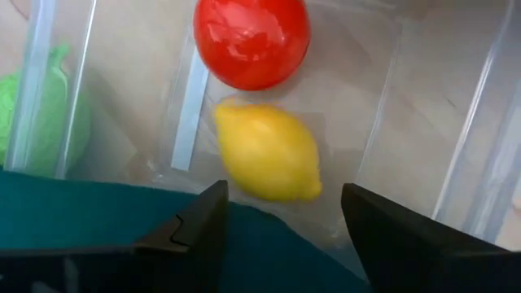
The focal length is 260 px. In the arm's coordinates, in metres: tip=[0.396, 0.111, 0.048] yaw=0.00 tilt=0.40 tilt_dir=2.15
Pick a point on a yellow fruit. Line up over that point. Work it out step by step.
Yellow fruit: at (267, 159)
Going straight down, the gripper lands at: (290, 188)
Offset right in the image ~ -0.011 m
Offset up in the image ~ 0.014 m
Image right, in the arm's axes = (cos(yaw), sin(yaw)) = (cos(0.00), sin(0.00)) = (1.000, 0.000)
Image up, in the arm's axes = (-sin(yaw), cos(yaw)) = (0.000, 1.000)
Move = offset right * image right + offset up * image up = -0.011 * (1.000, 0.000) + 0.014 * (0.000, 1.000) = (-0.011, 0.014) m
New position = tip + move = (0.396, 0.111) + (-0.011, 0.014) = (0.385, 0.125) m
Length of the move = sqrt((-0.011)**2 + 0.014**2) = 0.018 m
Lined up before moving (within 0.02 m)? 0.018 < 0.02, so yes
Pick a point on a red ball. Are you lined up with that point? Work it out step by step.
Red ball: at (250, 41)
Going straight down, the gripper lands at: (290, 188)
Offset right in the image ~ -0.016 m
Offset up in the image ~ 0.065 m
Image right, in the arm's axes = (cos(yaw), sin(yaw)) = (cos(0.00), sin(0.00)) = (1.000, 0.000)
Image up, in the arm's axes = (-sin(yaw), cos(yaw)) = (0.000, 1.000)
Move = offset right * image right + offset up * image up = -0.016 * (1.000, 0.000) + 0.065 * (0.000, 1.000) = (-0.016, 0.065) m
New position = tip + move = (0.396, 0.111) + (-0.016, 0.065) = (0.380, 0.176) m
Length of the move = sqrt((-0.016)**2 + 0.065**2) = 0.067 m
Lined up (within 0.02 m)? 0.067 >= 0.02, so no
